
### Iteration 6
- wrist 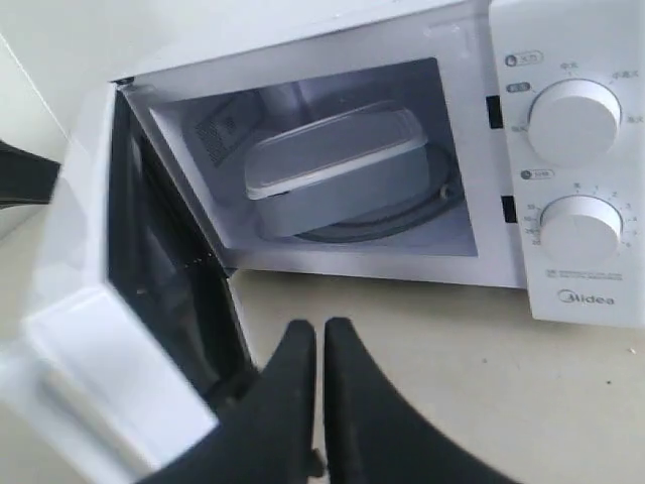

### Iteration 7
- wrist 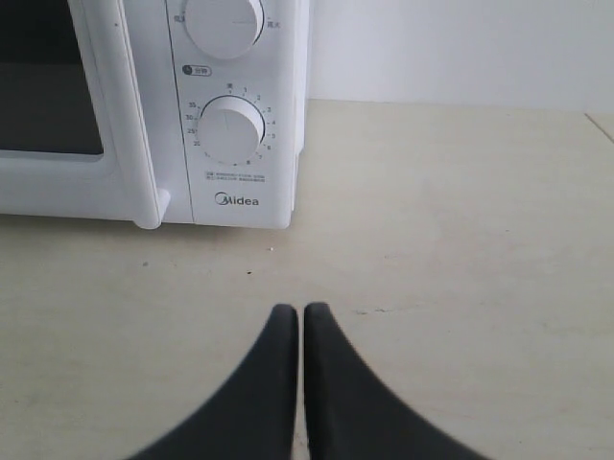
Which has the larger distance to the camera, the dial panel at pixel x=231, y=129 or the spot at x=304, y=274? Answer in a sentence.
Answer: That's the spot at x=304, y=274.
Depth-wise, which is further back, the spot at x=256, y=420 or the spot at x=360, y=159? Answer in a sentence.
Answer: The farther one is the spot at x=360, y=159.
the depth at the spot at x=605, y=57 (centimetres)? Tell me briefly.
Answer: 58 cm or so.
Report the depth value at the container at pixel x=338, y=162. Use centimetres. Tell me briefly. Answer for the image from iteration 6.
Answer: 46 cm from the camera.
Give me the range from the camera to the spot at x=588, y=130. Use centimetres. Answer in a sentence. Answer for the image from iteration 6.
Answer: It's roughly 27 cm from the lens.
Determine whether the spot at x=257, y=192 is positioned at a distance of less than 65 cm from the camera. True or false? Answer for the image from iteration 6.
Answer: True
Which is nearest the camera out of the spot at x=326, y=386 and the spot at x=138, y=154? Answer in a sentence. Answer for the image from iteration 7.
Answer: The closer one is the spot at x=326, y=386.
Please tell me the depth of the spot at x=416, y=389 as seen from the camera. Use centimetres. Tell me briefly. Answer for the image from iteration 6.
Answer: Approximately 39 cm.
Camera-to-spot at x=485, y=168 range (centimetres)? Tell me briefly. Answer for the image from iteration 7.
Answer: Roughly 51 cm.
